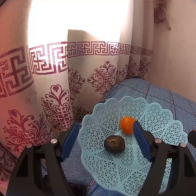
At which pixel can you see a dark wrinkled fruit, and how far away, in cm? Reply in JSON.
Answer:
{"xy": [114, 144], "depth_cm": 14.9}

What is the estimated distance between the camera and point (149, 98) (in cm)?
31.0

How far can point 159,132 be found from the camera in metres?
0.174

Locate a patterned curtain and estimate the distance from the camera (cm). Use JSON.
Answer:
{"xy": [48, 84], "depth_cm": 14.0}

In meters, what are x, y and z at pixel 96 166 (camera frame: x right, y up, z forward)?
(-0.005, -0.103, 0.112)

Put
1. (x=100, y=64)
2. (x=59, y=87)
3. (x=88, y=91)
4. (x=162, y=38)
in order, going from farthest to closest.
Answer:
(x=162, y=38) → (x=88, y=91) → (x=100, y=64) → (x=59, y=87)

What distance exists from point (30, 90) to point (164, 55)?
1132mm

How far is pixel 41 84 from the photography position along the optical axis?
0.139 m

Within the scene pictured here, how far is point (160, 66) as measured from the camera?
2.726 ft

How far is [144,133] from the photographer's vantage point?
0.269 feet

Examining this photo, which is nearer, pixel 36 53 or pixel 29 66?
pixel 29 66

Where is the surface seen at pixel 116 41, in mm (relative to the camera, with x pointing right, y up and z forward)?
(62, 198, 277)

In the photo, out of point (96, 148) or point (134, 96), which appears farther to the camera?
point (134, 96)

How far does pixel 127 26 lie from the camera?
12.44 inches

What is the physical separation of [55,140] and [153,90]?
0.412 meters

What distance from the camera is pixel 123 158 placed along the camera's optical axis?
14.4 cm

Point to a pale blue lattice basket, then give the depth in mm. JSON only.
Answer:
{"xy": [159, 119], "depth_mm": 191}

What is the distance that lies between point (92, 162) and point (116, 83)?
340 millimetres

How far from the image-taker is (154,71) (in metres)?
0.900

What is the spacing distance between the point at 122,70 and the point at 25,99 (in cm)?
42.4
